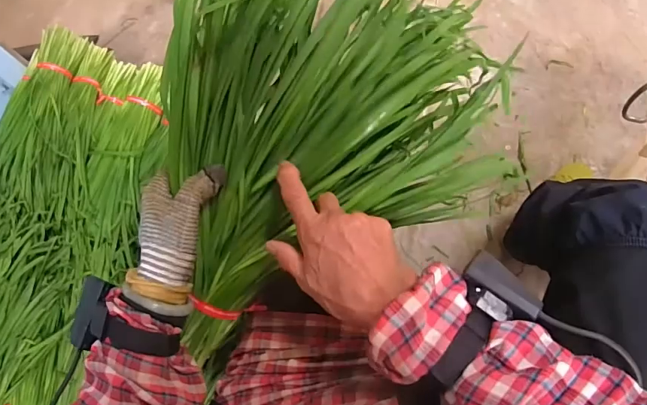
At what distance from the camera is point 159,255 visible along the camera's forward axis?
365 mm

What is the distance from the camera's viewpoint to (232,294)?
1.430 ft

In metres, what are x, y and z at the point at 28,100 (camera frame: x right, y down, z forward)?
(-0.581, -0.190, 0.758)

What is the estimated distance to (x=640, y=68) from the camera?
0.892 m

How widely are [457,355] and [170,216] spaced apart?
24.7 cm

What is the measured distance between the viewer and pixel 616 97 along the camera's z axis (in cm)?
87.8

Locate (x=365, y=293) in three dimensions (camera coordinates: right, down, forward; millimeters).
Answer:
(31, 68, 338)

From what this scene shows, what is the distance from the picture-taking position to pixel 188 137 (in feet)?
1.222

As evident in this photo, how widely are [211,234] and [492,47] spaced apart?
815 mm

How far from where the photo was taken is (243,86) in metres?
0.375

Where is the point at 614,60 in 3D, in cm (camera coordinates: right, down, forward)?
(70.3, -32.8, 91.1)

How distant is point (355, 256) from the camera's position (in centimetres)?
34.9

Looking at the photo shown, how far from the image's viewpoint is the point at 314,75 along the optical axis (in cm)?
38.6

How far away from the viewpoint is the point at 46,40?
796 millimetres
